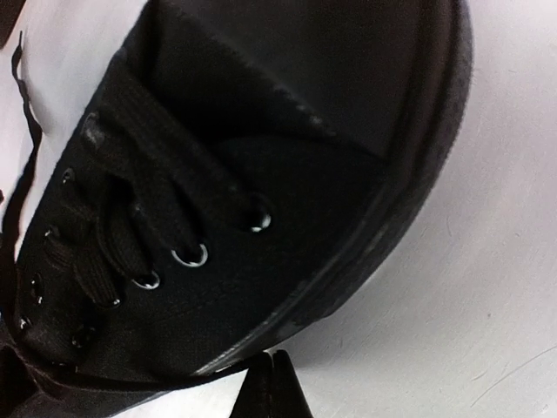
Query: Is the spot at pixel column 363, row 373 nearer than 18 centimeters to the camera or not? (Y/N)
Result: Y
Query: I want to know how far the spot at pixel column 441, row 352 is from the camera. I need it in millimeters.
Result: 75 millimeters
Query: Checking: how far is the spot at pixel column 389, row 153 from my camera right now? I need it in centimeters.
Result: 4.4 centimeters
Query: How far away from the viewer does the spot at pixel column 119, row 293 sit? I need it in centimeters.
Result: 6.2 centimeters
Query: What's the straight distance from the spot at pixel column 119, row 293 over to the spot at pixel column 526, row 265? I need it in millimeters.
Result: 109 millimeters
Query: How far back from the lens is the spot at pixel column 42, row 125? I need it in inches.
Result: 6.0 inches
